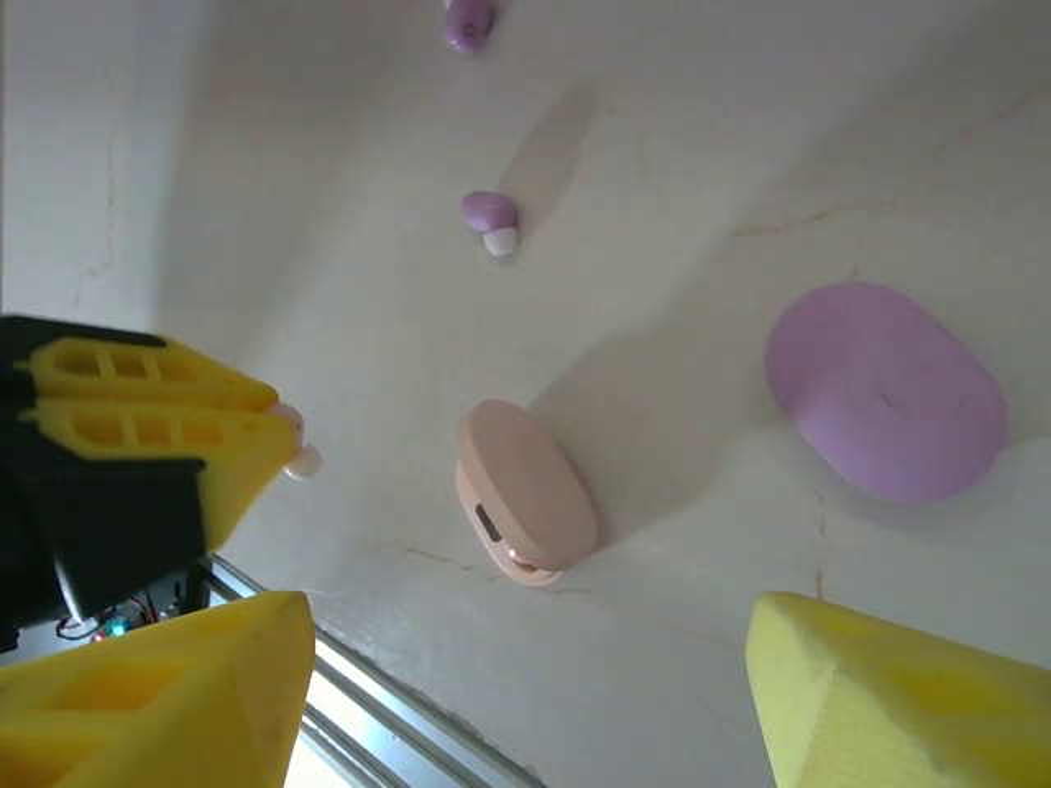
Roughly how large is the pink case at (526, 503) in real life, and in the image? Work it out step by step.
True span ~ 5.6 cm
Edges: (471, 411), (565, 568)
Span in the image = sqrt((565 - 471)**2 + (568 - 411)**2) = 183 px
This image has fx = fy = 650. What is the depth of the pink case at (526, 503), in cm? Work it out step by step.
Depth = focal length * true span / span in the image = 650 * 5.6 / 183 = 19.9 cm
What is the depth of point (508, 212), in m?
0.24
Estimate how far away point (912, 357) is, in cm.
15.0
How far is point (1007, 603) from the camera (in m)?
0.16
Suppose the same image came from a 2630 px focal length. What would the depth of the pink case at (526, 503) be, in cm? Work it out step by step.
Depth = focal length * true span / span in the image = 2630 * 5.6 / 183 = 80.5 cm
